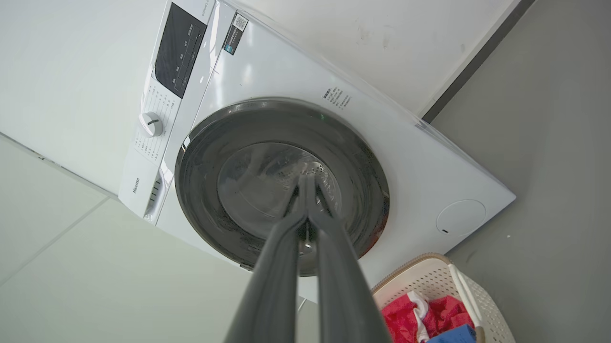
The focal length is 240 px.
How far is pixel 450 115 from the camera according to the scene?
0.94 metres

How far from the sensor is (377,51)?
0.94 metres

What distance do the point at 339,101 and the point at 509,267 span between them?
50.9 cm

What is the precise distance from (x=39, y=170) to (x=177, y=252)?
908mm

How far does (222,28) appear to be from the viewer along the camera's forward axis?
40.6 cm

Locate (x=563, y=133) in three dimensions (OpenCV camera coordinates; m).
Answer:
(0.603, -0.082, 0.517)

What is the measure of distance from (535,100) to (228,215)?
889 millimetres

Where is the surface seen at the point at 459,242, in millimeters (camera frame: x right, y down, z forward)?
(419, 199, 622)

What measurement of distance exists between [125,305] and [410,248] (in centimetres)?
124.9

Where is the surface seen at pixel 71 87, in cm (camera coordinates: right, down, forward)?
(-113.9, -39.7, 111.3)

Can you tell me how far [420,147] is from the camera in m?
0.47

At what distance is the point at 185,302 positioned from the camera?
1.14 m

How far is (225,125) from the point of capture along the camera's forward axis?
445mm

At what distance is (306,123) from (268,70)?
12.0 centimetres

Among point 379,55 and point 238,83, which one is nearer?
point 238,83

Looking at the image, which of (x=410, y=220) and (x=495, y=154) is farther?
(x=495, y=154)

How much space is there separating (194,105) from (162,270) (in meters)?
1.14

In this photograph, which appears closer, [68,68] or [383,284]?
[383,284]

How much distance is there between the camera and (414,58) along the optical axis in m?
0.93

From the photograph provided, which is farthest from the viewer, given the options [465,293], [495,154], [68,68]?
[68,68]

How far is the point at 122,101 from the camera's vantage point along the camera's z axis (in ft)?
3.69

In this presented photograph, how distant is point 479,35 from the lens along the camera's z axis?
0.86 metres

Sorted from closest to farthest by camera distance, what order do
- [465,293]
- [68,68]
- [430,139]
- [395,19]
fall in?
1. [465,293]
2. [430,139]
3. [395,19]
4. [68,68]
